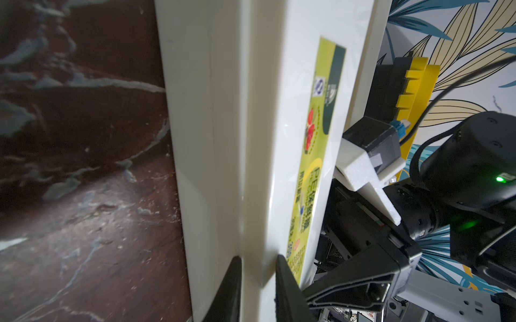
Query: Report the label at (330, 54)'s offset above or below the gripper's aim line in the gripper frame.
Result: Just 0.091m up.
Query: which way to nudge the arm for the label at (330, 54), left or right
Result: right
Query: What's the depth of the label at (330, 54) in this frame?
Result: Looks like 0.070m.
